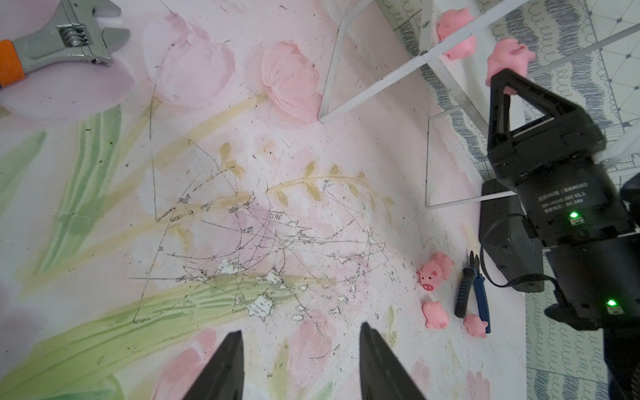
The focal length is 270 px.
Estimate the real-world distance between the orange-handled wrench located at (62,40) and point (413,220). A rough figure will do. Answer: 49 cm
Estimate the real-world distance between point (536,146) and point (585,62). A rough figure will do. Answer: 50 cm
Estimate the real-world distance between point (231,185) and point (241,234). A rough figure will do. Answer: 5 cm
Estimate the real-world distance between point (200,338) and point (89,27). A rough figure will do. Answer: 26 cm
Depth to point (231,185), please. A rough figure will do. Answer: 27 cm
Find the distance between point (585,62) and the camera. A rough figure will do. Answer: 53 cm
